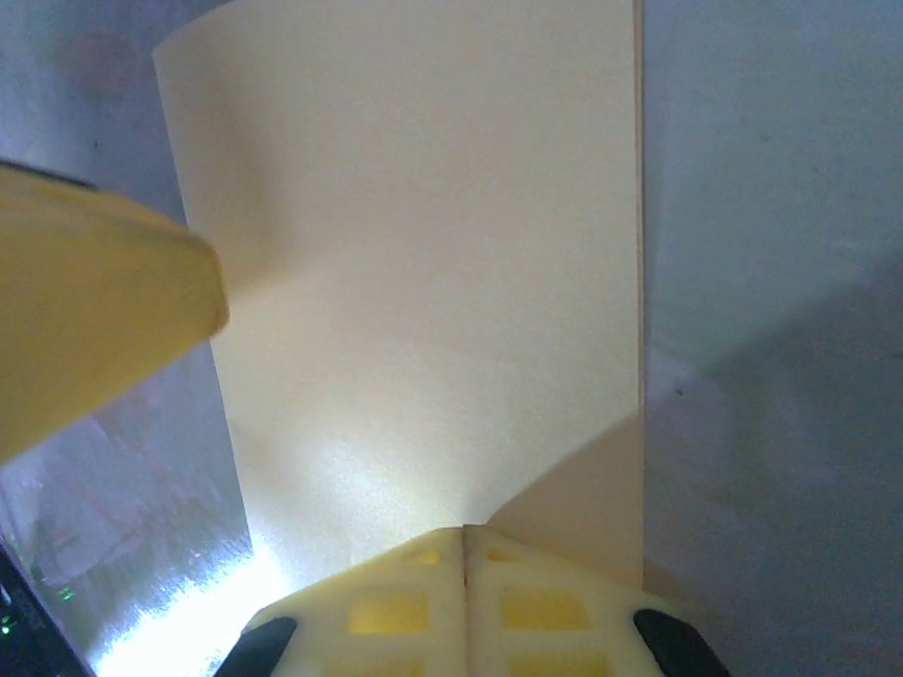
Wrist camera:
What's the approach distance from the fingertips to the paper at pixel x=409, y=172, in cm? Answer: About 1.7 centimetres.
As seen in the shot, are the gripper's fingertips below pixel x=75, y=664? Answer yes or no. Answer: No.
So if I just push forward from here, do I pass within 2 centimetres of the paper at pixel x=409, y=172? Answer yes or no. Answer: no
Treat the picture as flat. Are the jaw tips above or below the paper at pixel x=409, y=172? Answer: Below.
